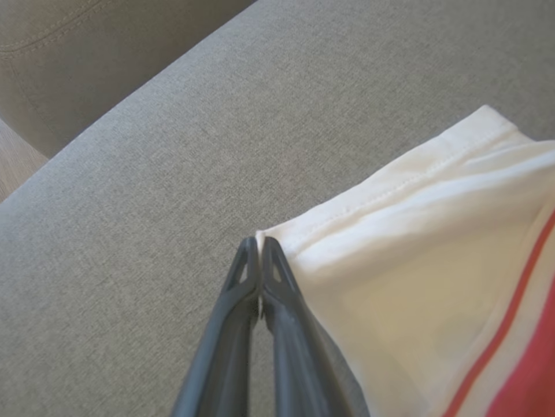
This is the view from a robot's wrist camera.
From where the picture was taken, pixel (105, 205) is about 134 millimetres away.
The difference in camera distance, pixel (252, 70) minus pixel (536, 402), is 61 millimetres.
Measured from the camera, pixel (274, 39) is 165 millimetres away.
